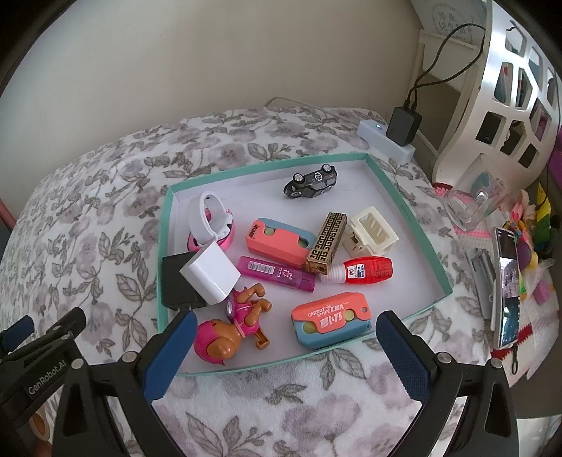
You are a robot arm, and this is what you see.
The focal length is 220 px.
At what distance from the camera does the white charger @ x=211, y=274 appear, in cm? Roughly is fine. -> About 17 centimeters.
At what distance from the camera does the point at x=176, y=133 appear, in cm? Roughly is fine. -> About 39 centimeters.
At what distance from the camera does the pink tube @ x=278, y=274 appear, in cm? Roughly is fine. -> About 21 centimeters.
